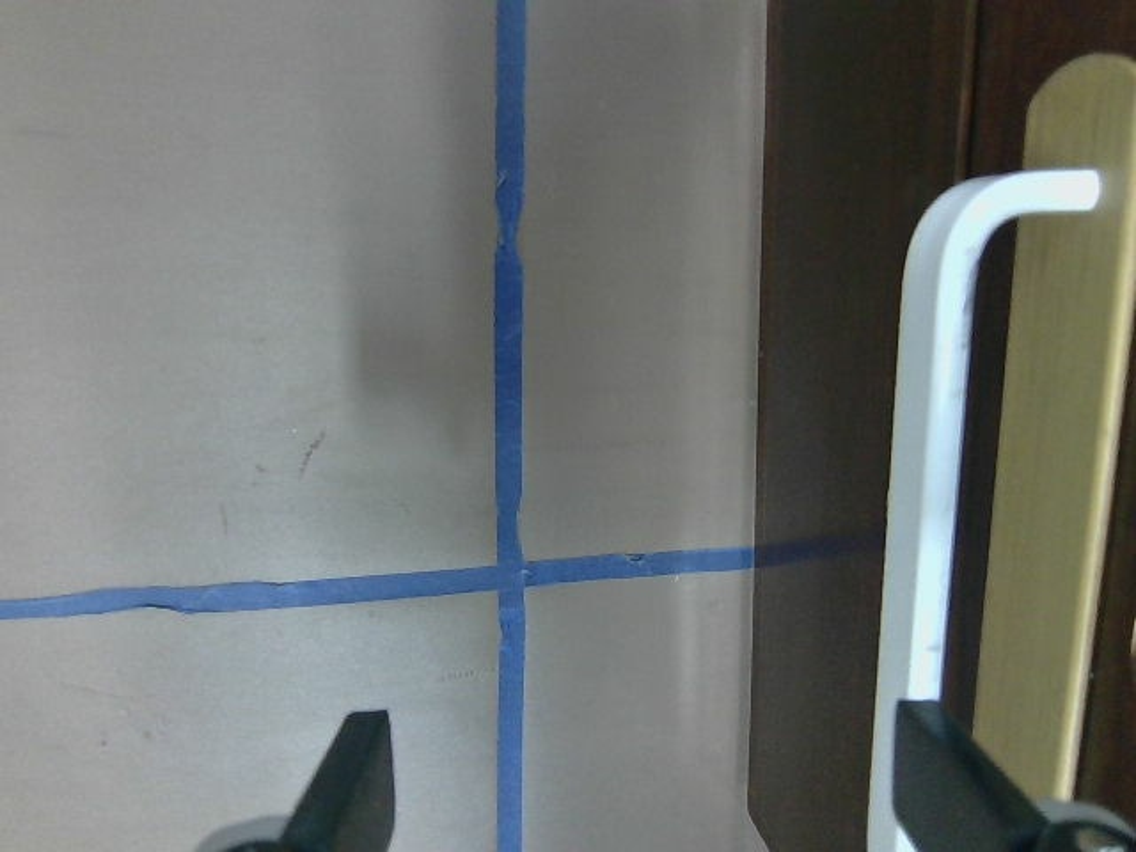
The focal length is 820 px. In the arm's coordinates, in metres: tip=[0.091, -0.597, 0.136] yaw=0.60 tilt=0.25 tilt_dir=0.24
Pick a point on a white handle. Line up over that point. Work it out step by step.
White handle: at (955, 226)
Where the gripper would land: (508, 500)
Offset right in the picture: about 0.074 m
Offset up in the picture: about 0.094 m
Picture right, in the arm's axes = (cos(yaw), sin(yaw)) = (cos(0.60), sin(0.60)) = (0.825, 0.565)
Picture up, in the arm's axes = (-sin(yaw), cos(yaw)) = (-0.565, 0.825)
Move = offset right * picture right + offset up * picture up = 0.074 * (0.825, 0.565) + 0.094 * (-0.565, 0.825) = (0.008, 0.119) m
New position = tip + move = (0.091, -0.597) + (0.008, 0.119) = (0.099, -0.478) m
Length of the move = sqrt(0.008^2 + 0.119^2) = 0.119 m
Already lined up (within 0.02 m)? 0.119 >= 0.02, so no
